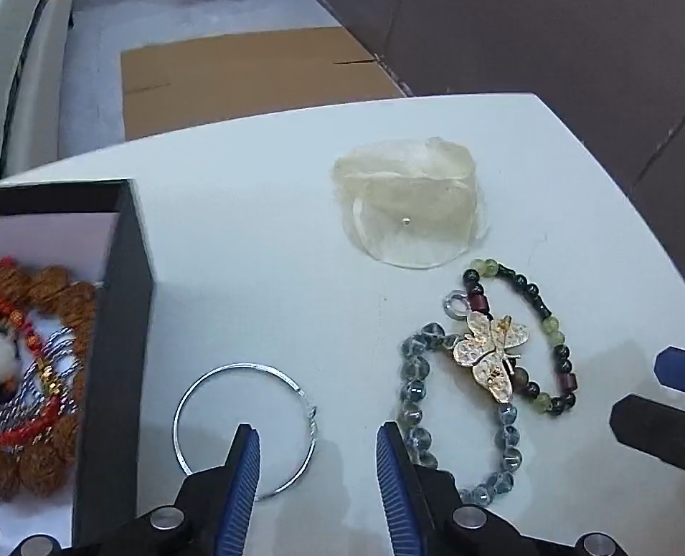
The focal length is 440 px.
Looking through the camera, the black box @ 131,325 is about 5 in away.
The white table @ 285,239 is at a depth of 8 in.
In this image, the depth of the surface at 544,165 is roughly 10 in.
